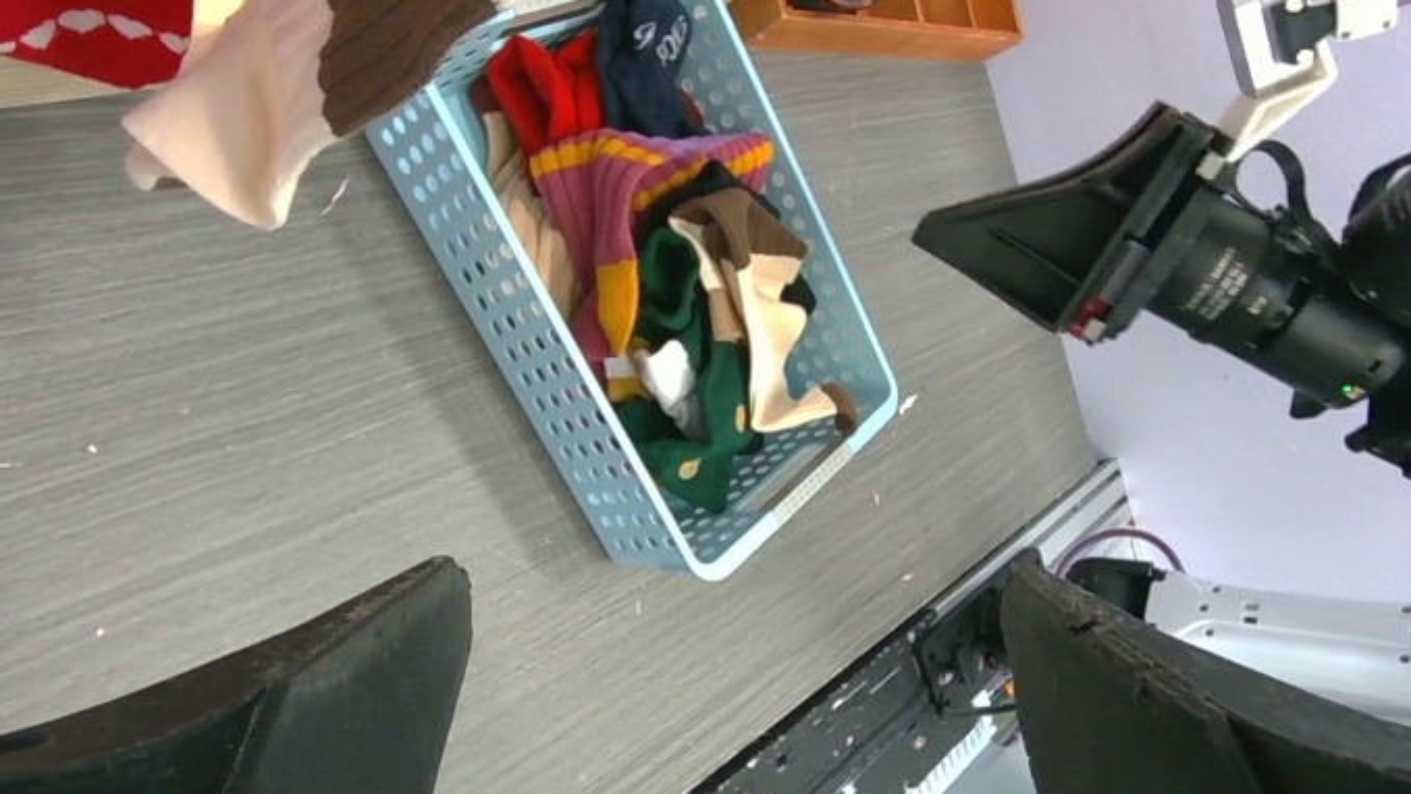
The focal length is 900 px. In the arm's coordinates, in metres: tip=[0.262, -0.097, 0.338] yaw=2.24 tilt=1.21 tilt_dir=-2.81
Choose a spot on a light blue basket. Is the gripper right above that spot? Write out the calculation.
Light blue basket: at (427, 140)
Going straight down, the gripper lands at: (244, 621)
Error right in the picture ~ 0.037 m
Error up in the picture ~ 0.214 m
Picture right, in the arm's axes = (cos(yaw), sin(yaw)) = (cos(2.24), sin(2.24)) = (-0.620, 0.784)
Picture up, in the arm's axes = (-sin(yaw), cos(yaw)) = (-0.784, -0.620)
Move = error right * picture right + error up * picture up = 0.037 * (-0.620, 0.784) + 0.214 * (-0.784, -0.620) = (-0.191, -0.104) m
Target = tip + move = (0.262, -0.097) + (-0.191, -0.104) = (0.071, -0.201) m
Length of the move = sqrt((-0.191)**2 + (-0.104)**2) = 0.217 m
Lined up (within 0.02 m)? 0.217 >= 0.02, so no
